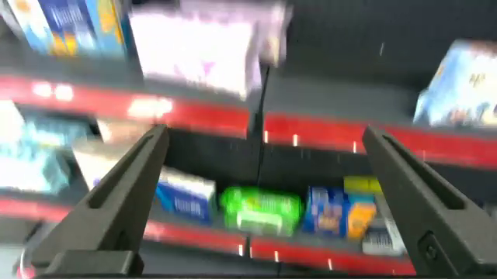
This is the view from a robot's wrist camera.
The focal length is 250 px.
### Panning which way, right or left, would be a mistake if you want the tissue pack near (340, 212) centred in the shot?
left

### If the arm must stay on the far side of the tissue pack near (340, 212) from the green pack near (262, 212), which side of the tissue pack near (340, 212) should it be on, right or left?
right

